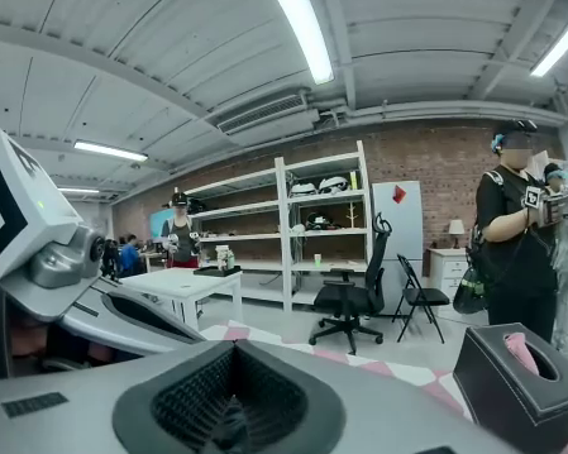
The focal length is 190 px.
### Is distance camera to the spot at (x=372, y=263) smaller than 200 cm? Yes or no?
yes

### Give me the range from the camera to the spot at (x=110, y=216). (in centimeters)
~486 cm

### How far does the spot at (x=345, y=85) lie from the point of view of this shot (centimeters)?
~217 cm

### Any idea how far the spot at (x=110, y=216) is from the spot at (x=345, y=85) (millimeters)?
~7326 mm

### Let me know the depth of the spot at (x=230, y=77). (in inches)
~79 in

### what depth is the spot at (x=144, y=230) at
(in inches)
~175 in

